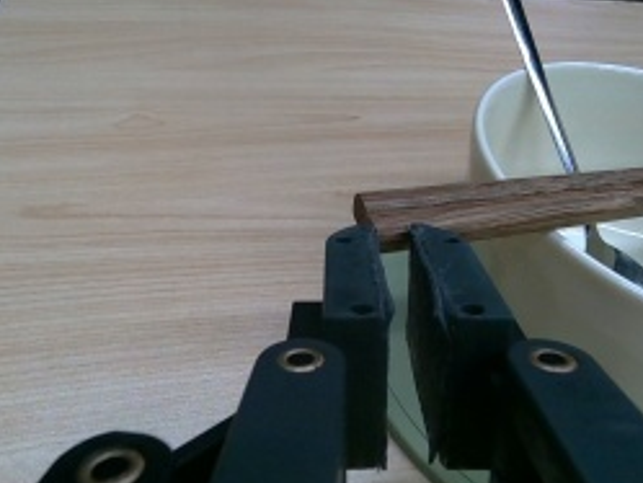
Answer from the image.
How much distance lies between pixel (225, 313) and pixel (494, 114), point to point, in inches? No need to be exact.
roughly 4 inches
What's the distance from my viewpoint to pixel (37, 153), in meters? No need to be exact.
roughly 0.22 meters
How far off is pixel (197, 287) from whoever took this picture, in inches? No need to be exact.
roughly 7 inches
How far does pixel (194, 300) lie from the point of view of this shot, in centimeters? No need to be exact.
roughly 18 centimeters
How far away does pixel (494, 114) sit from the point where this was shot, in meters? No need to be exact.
roughly 0.17 meters
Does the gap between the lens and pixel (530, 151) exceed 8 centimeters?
yes
